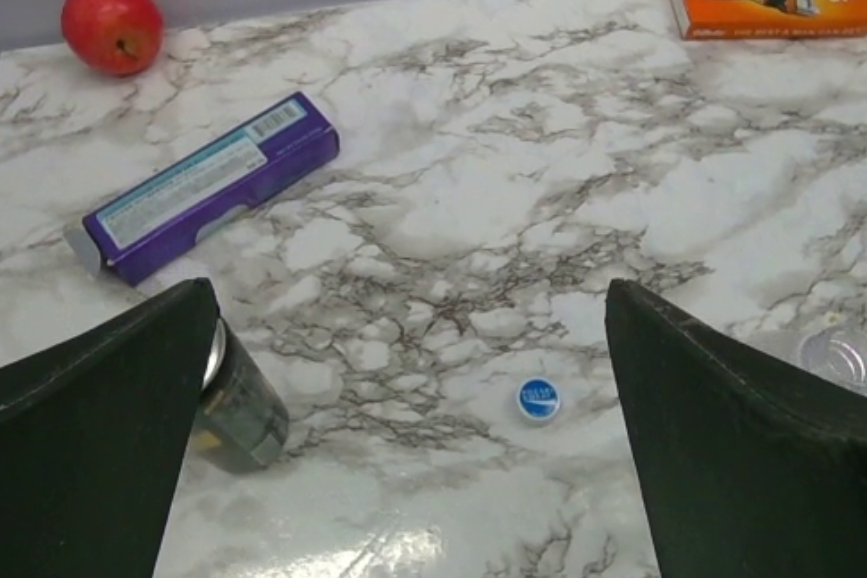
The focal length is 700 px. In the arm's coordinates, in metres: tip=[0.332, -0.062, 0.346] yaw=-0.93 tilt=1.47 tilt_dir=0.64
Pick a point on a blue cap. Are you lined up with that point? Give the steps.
Blue cap: pixel (537, 398)
Where the gripper would land if lowered vertically: (420, 543)
Gap right in the image ~ 0.074 m
Gap up in the image ~ 0.084 m
Image right, in the arm's axes = (cos(yaw), sin(yaw)) = (cos(-0.93), sin(-0.93)) = (0.598, -0.802)
Image up, in the arm's axes = (-sin(yaw), cos(yaw)) = (0.802, 0.598)
Move = gap right * image right + gap up * image up = 0.074 * (0.598, -0.802) + 0.084 * (0.802, 0.598) = (0.112, -0.009) m
Target = tip + move = (0.332, -0.062) + (0.112, -0.009) = (0.444, -0.071) m
Length of the move = sqrt(0.112**2 + (-0.009)**2) = 0.112 m
Lined up (within 0.02 m)? 0.112 >= 0.02, so no
